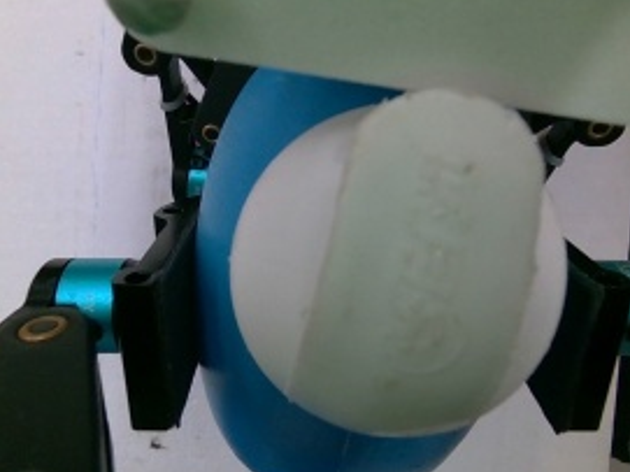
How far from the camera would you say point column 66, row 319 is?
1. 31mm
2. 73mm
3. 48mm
2.
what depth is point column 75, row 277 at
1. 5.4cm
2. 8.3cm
2.
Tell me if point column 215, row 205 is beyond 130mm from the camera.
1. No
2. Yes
1.
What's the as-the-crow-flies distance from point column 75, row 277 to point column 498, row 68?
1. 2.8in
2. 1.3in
1.
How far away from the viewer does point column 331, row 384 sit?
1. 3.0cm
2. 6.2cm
2.
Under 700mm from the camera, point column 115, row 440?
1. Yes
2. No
1.
